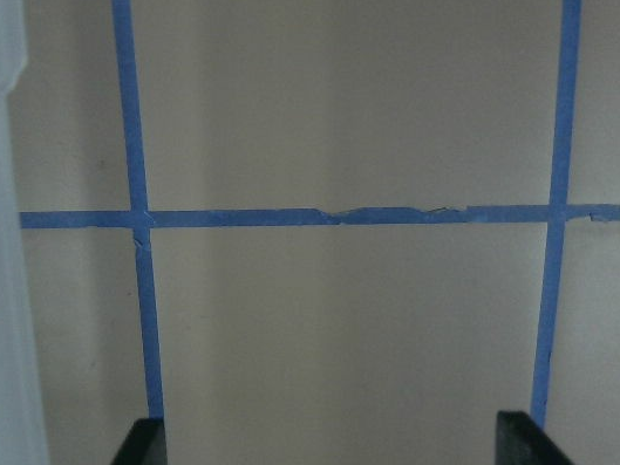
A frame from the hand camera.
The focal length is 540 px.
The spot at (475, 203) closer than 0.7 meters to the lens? Yes
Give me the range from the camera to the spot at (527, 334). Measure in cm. ~33.3 centimeters
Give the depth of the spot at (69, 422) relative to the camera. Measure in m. ~0.343 meters
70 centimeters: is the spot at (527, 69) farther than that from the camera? No
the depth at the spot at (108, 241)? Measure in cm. ~31.4 centimeters
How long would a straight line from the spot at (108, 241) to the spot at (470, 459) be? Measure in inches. ~10.5 inches
